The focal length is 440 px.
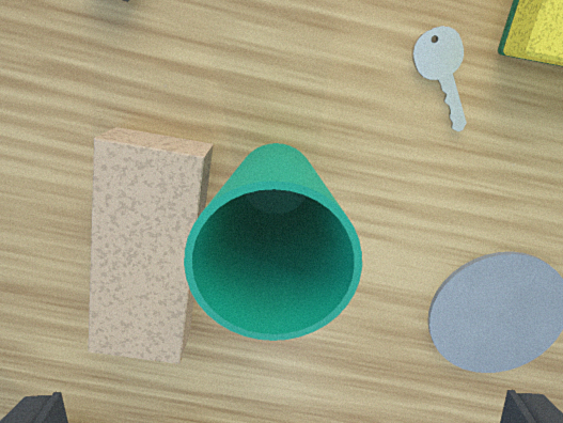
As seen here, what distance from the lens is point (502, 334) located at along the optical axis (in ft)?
0.972

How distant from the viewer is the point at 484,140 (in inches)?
9.94

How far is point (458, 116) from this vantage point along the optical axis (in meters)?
0.244

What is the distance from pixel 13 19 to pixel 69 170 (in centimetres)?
8.3

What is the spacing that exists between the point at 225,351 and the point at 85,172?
151 mm

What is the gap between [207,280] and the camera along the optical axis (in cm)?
17.3

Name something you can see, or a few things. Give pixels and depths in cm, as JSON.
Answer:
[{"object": "box", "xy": [143, 241], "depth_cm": 23.9}, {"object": "key", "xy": [441, 66], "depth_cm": 23.4}, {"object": "coaster", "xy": [498, 312], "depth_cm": 29.0}, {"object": "cup", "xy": [274, 249], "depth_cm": 22.7}]

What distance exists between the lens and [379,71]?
0.239 meters

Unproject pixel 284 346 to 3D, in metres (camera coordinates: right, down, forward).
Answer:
(0.002, 0.094, 0.304)

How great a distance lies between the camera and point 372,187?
10.34 inches

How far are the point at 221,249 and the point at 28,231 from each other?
15.0cm

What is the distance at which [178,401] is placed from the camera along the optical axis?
320mm

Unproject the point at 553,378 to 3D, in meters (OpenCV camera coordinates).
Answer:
(0.198, 0.121, 0.315)

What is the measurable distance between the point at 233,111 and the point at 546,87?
0.177 m

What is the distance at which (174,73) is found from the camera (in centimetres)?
23.9
